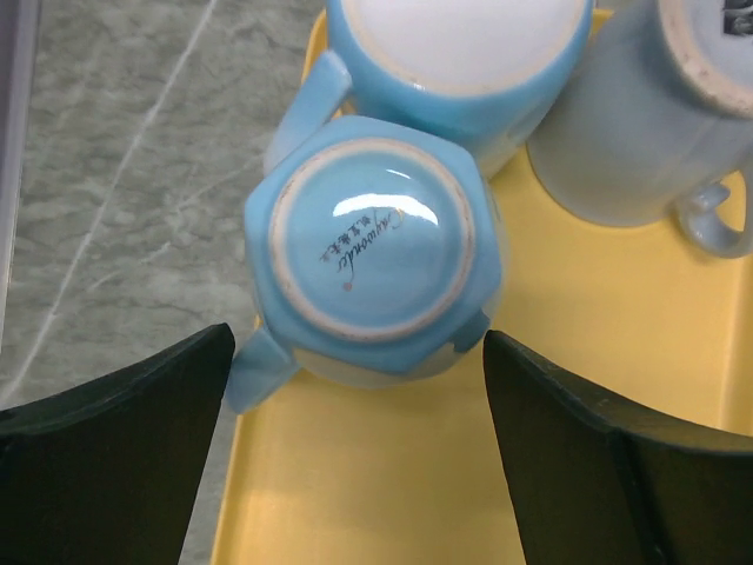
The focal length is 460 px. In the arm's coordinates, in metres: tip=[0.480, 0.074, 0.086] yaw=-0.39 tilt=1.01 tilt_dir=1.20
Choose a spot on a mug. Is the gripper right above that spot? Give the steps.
Mug: pixel (374, 230)
Spot straight below the gripper: (356, 340)
Error right in the picture ≈ 0.007 m
Error up in the picture ≈ 0.025 m
Picture right, in the arm's axes = (cos(yaw), sin(yaw)) = (cos(-0.39), sin(-0.39)) = (0.925, -0.380)
Picture up, in the arm's axes = (-sin(yaw), cos(yaw)) = (0.380, 0.925)
Move = error right · picture right + error up · picture up = 0.007 · (0.925, -0.380) + 0.025 · (0.380, 0.925) = (0.016, 0.020) m
Goal = tip + move = (0.480, 0.074) + (0.016, 0.020) = (0.496, 0.094) m
Length of the move = √(0.016² + 0.020²) = 0.026 m
Lined up (within 0.02 m)? 0.026 ≥ 0.02, so no
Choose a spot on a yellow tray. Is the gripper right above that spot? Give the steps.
Yellow tray: pixel (346, 477)
Spot straight below the gripper: (356, 340)
Error right in the picture ≈ -0.009 m
Error up in the picture ≈ -0.061 m
Picture right, in the arm's axes = (cos(yaw), sin(yaw)) = (cos(-0.39), sin(-0.39)) = (0.925, -0.380)
Picture up, in the arm's axes = (-sin(yaw), cos(yaw)) = (0.380, 0.925)
Move = error right · picture right + error up · picture up = -0.009 · (0.925, -0.380) + (-0.061) · (0.380, 0.925) = (-0.032, -0.053) m
Goal = tip + move = (0.480, 0.074) + (-0.032, -0.053) = (0.448, 0.021) m
Length of the move = √((-0.032)² + (-0.053)²) = 0.062 m
Lined up (within 0.02 m)? 0.062 ≥ 0.02, so no
